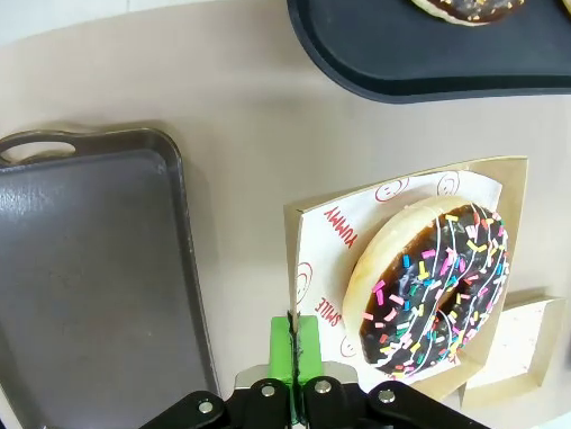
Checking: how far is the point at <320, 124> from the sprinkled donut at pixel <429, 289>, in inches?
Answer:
8.9 inches
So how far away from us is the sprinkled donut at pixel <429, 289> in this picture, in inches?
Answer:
6.1 inches
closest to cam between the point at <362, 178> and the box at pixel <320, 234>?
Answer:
the box at pixel <320, 234>
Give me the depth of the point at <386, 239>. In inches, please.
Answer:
6.0 inches
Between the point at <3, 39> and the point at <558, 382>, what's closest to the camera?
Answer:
the point at <3, 39>
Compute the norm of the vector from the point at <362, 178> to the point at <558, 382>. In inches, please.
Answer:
17.8 inches
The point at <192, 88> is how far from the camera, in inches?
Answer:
13.2 inches
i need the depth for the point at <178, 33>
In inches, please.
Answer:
12.6 inches
